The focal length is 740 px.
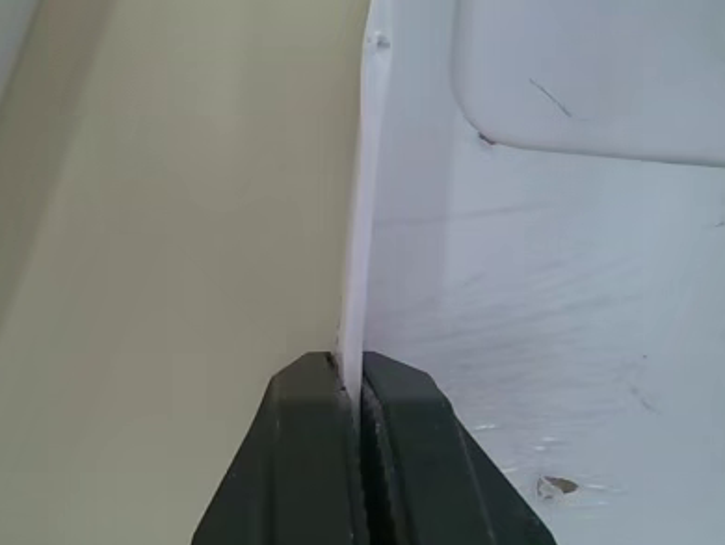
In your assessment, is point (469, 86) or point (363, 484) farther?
point (469, 86)

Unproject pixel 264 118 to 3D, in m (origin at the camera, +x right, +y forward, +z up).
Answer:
(-0.015, 0.111, 0.023)

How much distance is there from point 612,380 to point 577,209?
0.085ft

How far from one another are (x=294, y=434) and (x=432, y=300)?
0.044 m

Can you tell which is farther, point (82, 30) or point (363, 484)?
point (82, 30)

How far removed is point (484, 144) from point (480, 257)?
0.055 feet

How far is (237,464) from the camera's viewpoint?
7.0 centimetres

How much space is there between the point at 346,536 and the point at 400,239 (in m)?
0.056

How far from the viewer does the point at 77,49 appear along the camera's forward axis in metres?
0.110

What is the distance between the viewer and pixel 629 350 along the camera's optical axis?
0.371 ft

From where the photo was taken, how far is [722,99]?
0.117 meters

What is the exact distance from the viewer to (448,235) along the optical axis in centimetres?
11.1

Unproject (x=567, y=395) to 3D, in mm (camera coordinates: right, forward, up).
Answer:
(30, 111, -18)

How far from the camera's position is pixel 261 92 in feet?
0.366

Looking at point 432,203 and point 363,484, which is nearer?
point 363,484

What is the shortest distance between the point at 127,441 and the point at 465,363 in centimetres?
5.2

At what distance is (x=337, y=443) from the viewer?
0.231 feet

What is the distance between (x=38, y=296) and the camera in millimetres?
107

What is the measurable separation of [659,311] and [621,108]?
0.101 feet

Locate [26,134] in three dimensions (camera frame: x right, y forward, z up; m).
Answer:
(-0.051, 0.108, 0.021)

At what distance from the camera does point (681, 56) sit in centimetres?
11.7
